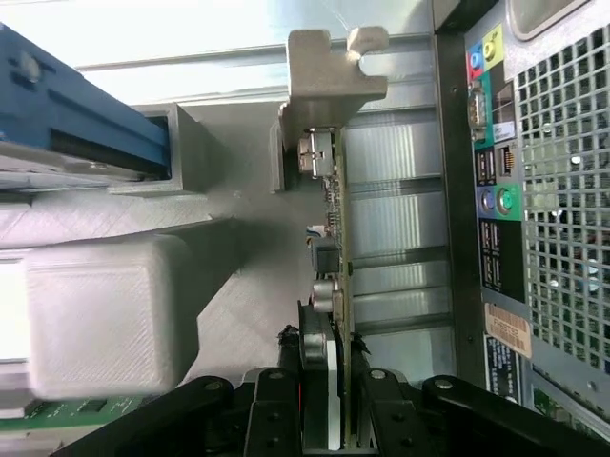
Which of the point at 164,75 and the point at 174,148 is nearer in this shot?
the point at 174,148

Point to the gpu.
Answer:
[335, 228]

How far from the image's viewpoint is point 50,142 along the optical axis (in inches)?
3.54

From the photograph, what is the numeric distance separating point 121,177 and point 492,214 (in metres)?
0.171

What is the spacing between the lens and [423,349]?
220mm

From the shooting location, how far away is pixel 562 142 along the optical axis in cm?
13.3

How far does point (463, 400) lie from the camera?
9.4cm

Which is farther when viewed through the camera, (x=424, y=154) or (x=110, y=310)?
(x=424, y=154)

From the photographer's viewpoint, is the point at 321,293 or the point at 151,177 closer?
the point at 321,293

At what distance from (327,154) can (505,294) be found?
0.120 meters

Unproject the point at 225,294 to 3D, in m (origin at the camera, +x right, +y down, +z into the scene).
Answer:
(-0.044, 0.035, 0.209)

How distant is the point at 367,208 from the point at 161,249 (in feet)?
0.520

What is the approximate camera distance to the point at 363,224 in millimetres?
215

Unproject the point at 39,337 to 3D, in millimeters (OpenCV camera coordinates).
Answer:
(-48, 19, 67)

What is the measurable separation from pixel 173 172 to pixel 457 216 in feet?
0.474

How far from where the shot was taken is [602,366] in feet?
0.412

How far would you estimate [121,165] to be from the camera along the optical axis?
0.429 feet

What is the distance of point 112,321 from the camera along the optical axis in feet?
0.219
